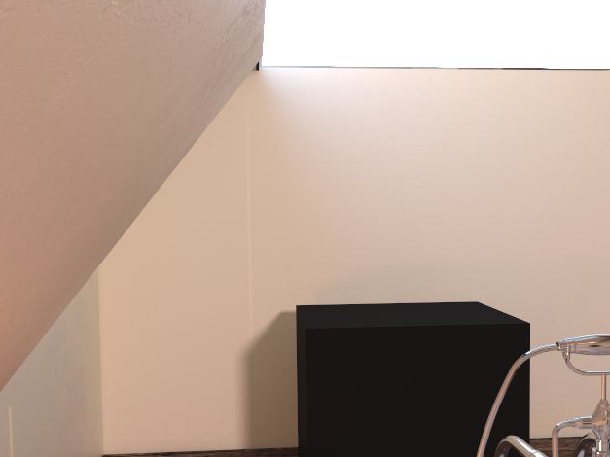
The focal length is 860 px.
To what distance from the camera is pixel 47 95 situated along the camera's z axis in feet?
2.38

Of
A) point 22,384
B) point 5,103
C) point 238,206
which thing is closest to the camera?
point 5,103

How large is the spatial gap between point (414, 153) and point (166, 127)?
3.08m

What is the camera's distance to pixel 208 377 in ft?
14.3

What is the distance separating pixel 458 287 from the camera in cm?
440

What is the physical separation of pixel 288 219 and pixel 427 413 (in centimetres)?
141

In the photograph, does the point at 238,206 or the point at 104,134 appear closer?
the point at 104,134

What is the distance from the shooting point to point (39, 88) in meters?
0.70

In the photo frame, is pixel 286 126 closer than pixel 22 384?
No

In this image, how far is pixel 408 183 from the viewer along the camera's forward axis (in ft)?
14.3

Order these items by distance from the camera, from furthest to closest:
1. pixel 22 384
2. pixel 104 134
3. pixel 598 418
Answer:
pixel 22 384, pixel 598 418, pixel 104 134

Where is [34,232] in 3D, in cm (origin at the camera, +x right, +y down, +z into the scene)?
(-32, 1, 106)

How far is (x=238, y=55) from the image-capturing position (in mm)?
1567

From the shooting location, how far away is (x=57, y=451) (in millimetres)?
3373

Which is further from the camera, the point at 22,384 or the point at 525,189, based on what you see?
the point at 525,189

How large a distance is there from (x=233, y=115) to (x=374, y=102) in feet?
2.31

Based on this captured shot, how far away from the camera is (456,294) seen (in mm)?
4402

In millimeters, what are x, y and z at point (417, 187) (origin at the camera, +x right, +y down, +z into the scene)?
(575, -210, 4375)

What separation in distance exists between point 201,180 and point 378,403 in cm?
159

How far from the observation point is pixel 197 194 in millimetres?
4312

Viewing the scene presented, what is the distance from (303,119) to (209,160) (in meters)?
0.51

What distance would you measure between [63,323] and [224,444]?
4.11 feet

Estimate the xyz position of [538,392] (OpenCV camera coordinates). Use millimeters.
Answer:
(1228, 862, 4453)
